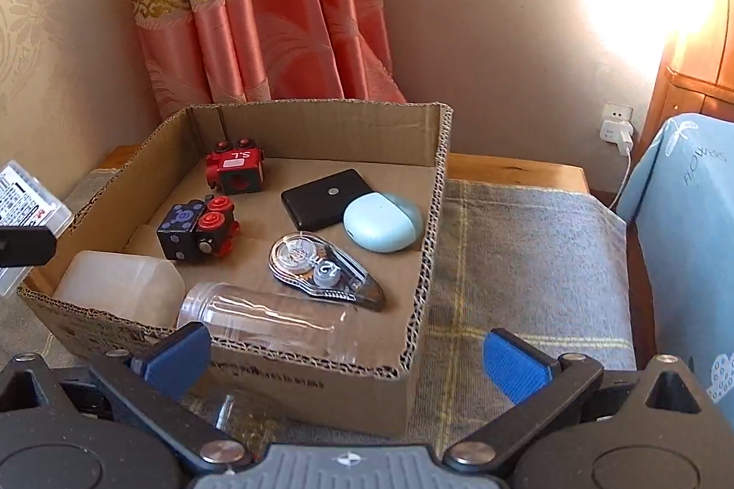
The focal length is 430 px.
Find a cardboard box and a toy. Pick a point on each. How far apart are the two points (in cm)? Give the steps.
Cardboard box: pixel (310, 138), depth ≈ 38.3 cm
Toy: pixel (234, 170), depth ≈ 34.7 cm
Gap across the image ≈ 6.9 cm
Depth gap = 38.3 - 34.7 = 3.6 cm
Total distance = √(gap across the image² + depth gap²) = √(6.9² + 3.6²) = 7.8 cm
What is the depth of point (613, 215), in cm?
34.6
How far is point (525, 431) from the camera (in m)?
0.061
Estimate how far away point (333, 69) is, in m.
0.676
